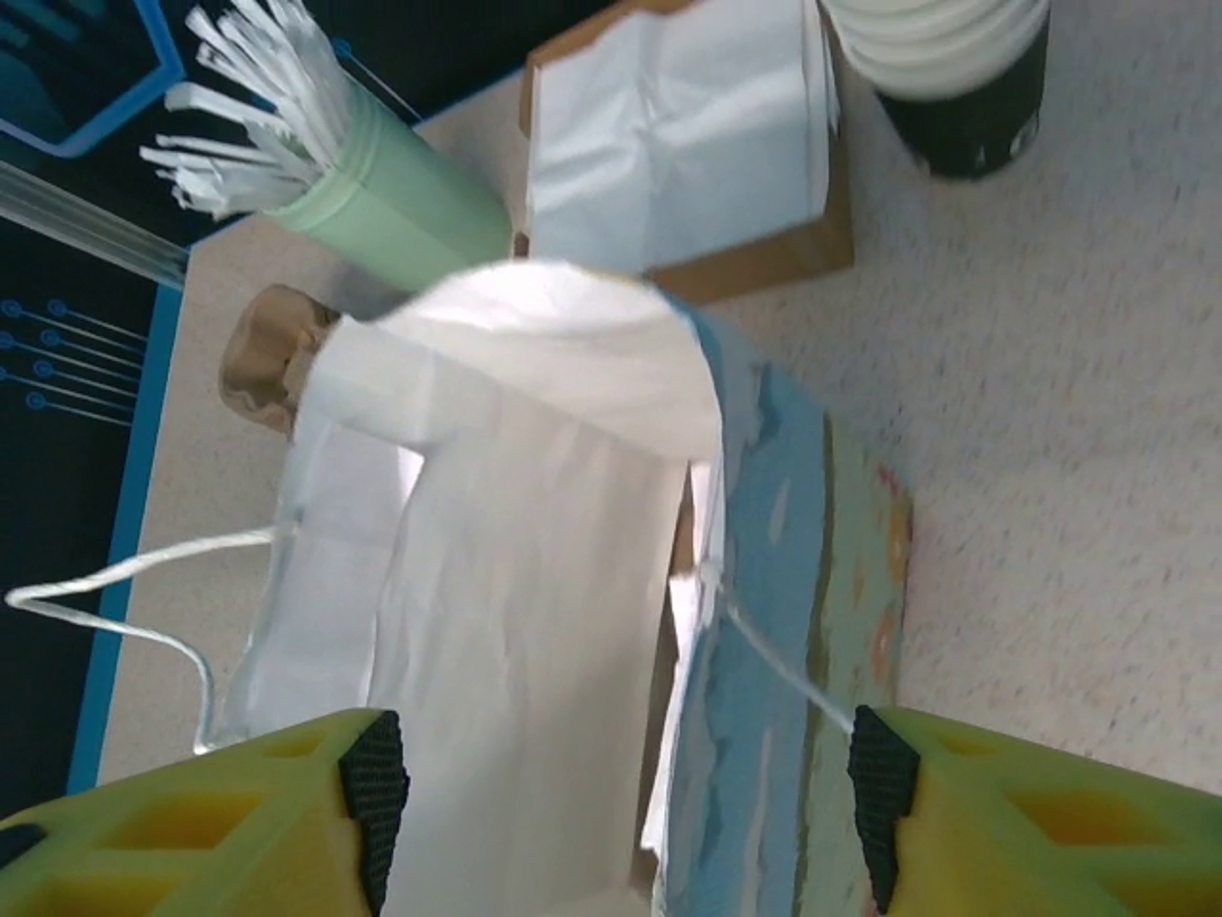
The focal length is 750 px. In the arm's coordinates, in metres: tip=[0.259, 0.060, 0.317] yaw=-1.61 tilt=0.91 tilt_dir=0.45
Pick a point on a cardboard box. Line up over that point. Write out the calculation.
Cardboard box: pixel (755, 272)
Going straight down, the gripper lands at: (967, 713)
Offset right in the image ≈ -0.077 m
Offset up in the image ≈ 0.245 m
Image right, in the arm's axes = (cos(yaw), sin(yaw)) = (cos(-1.61), sin(-1.61)) = (-0.039, -0.999)
Image up, in the arm's axes = (-sin(yaw), cos(yaw)) = (0.999, -0.039)
Move = offset right · image right + offset up · image up = -0.077 · (-0.039, -0.999) + 0.245 · (0.999, -0.039) = (0.248, 0.067) m
New position = tip + move = (0.259, 0.060) + (0.248, 0.067) = (0.507, 0.127) m
Distance to move = √(0.248² + 0.067²) = 0.257 m
Lined up before moving (within 0.02 m)? 0.257 ≥ 0.02, so no
